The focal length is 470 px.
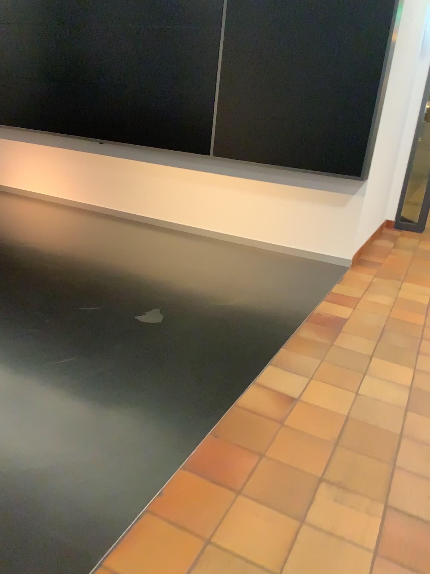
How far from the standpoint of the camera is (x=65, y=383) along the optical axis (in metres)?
2.33

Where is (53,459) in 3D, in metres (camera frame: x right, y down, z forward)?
(-0.62, 0.69, 1.84)

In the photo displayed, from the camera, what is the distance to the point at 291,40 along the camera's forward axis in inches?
165

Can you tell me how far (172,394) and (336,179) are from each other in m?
2.86

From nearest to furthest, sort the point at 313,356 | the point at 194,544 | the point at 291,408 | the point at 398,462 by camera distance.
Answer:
the point at 194,544, the point at 398,462, the point at 291,408, the point at 313,356

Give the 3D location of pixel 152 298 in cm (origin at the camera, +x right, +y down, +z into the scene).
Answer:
(-45, 13, 349)

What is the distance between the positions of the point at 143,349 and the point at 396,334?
5.73ft

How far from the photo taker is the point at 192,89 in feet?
15.6

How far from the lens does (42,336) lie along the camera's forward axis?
277 centimetres

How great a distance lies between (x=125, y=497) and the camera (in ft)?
5.55

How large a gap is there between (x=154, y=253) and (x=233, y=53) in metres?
2.01

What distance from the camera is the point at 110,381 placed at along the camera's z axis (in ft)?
7.86

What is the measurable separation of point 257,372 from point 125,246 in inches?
97.0

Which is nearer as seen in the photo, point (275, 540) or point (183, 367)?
point (275, 540)

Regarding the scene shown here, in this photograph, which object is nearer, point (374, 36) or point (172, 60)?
point (374, 36)

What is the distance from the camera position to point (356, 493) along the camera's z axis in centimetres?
182

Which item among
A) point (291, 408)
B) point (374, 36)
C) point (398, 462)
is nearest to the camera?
point (398, 462)

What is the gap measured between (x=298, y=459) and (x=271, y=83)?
3496mm

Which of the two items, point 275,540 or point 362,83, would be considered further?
point 362,83

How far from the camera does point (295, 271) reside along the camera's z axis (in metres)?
4.41

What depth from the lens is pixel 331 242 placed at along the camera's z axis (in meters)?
4.75

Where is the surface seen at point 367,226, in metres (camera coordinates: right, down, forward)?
(1.53, -0.54, 4.74)

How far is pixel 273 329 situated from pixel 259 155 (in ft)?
6.88
